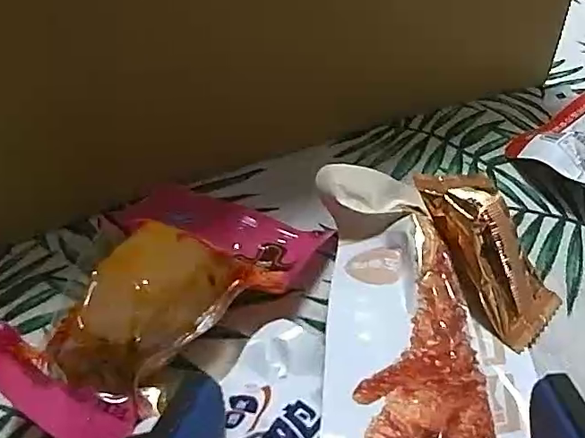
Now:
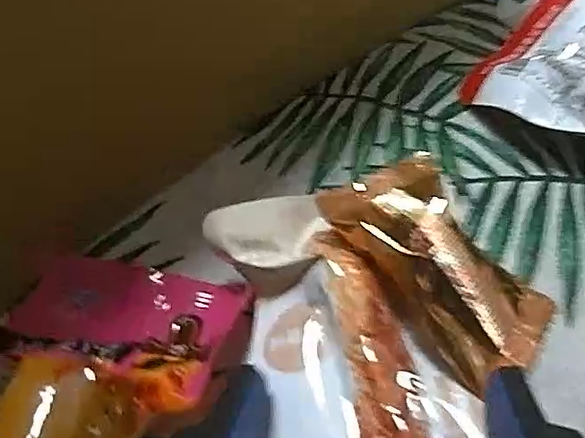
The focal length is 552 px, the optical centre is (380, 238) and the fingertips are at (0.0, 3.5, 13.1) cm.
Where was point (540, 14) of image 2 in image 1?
[575, 108]
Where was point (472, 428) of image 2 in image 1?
[496, 359]
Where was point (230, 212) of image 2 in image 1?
[342, 169]
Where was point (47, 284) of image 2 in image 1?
[148, 203]
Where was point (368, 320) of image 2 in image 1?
[435, 262]
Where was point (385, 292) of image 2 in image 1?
[448, 249]
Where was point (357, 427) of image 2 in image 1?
[414, 332]
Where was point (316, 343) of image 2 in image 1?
[390, 271]
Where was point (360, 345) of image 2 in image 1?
[426, 278]
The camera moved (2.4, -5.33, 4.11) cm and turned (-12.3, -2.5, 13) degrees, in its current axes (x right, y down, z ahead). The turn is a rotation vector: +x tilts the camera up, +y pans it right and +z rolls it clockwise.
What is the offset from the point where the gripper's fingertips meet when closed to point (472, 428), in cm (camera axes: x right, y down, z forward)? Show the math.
Same point in image 1: (496, 359)
Lens distortion: small
With the camera's turn undone = (496, 359) rotated by (12.3, 2.5, -13) degrees = (530, 209)
Parallax in y = 209 - 428 = -219 px
Pixels from centre = 209 - 238 = -29 px
Depth = (focal length × move down - pixels from centre × move ahead) / parallax = (552 × (-5.33) - (-29) × 4.11) / (-219) = (-2942.16 - (-119.19)) / (-219) = -2822.97 / (-219) = 12.9 cm
Right of the camera ≈ 2.3 cm
Down from the camera ≈ 4.7 cm
Offset = (right, down, depth) - fingertips = (2.3, 4.7, 12.9) - (0.0, 3.5, 13.1) = (2.3, 1.2, -0.2) cm
Would the fingertips close on that exact spot? maybe
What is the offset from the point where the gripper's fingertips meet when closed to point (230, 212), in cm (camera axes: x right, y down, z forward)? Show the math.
Same point in image 1: (342, 169)
Lens distortion: small
With the camera's turn undone = (342, 169) rotated by (12.3, 2.5, -13) degrees = (336, 53)
Parallax in y = 53 - 212 = -159 px
Pixels from centre = 53 - 238 = -185 px
Depth = (focal length × move down - pixels from centre × move ahead) / parallax = (552 × (-5.33) - (-185) × 4.11) / (-159) = (-2942.16 - (-760.35)) / (-159) = -2181.81 / (-159) = 13.7 cm
Right of the camera = (x - centre x) × depth / focal length = (230 - 380) × 13.7 / 552 = -3.7 cm
Down from the camera = (y - centre y) × depth / focal length = (212 - 238) × 13.7 / 552 = -0.6 cm
Offset = (right, down, depth) - fingertips = (-3.7, -0.6, 13.7) - (0.0, 3.5, 13.1) = (-3.7, -4.1, 0.6) cm
Would the fingertips close on that exact spot? no
